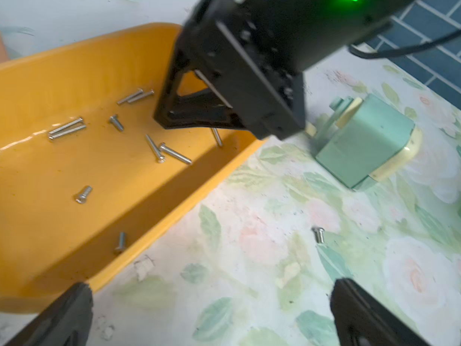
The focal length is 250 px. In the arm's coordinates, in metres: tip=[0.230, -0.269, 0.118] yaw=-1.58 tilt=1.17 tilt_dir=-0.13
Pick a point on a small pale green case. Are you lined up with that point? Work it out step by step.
Small pale green case: pixel (368, 142)
Going straight down, the gripper lands at: (170, 317)
Offset right in the picture ≈ 0.173 m
Offset up in the picture ≈ 0.134 m
Picture right, in the arm's axes = (cos(yaw), sin(yaw)) = (cos(-1.58), sin(-1.58)) = (-0.009, -1.000)
Picture up, in the arm's axes = (-sin(yaw), cos(yaw)) = (1.000, -0.009)
Move = offset right * picture right + offset up * picture up = 0.173 * (-0.009, -1.000) + 0.134 * (1.000, -0.009) = (0.132, -0.174) m
New position = tip + move = (0.230, -0.269) + (0.132, -0.174) = (0.362, -0.443) m
Length of the move = sqrt(0.132^2 + (-0.174)^2) = 0.218 m
Lined up (within 0.02 m)? 0.218 >= 0.02, so no
